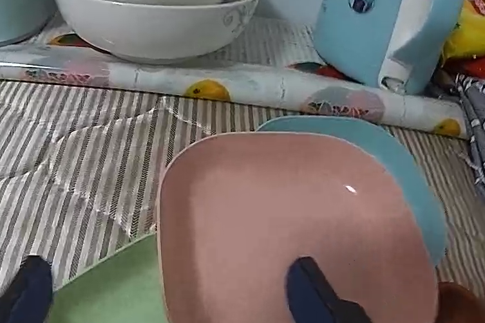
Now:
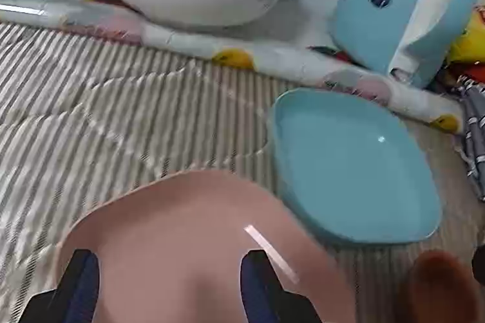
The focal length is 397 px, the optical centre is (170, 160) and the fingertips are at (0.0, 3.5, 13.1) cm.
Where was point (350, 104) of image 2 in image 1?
[336, 125]
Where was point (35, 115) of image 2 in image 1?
out of view
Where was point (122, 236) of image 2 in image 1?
[85, 304]
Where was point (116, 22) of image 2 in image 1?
[80, 66]
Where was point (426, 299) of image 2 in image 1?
out of view
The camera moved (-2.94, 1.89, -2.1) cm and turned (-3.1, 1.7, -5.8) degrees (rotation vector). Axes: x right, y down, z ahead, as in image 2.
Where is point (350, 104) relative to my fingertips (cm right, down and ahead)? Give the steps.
Match in image 1: (336, 125)
Lens distortion: too large to triangulate
Depth by eye ≈ 31.9 cm
Right of the camera ≈ 15.7 cm
Down from the camera ≈ -4.9 cm
From the fingertips = (right, down, depth) − fingertips = (15.7, -4.9, 31.9) − (0.0, 3.5, 13.1) = (15.7, -8.4, 18.8) cm
Would the fingertips close on that exact spot? no
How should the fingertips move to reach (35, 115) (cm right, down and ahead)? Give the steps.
Match in image 1: out of view, so can't triangulate
Depth by eye ≈ 28.6 cm
Right of the camera ≈ -10.2 cm
Down from the camera ≈ -3.4 cm
From the fingertips = (right, down, depth) − fingertips = (-10.2, -3.4, 28.6) − (0.0, 3.5, 13.1) = (-10.2, -6.9, 15.5) cm
Would the fingertips close on that exact spot? no
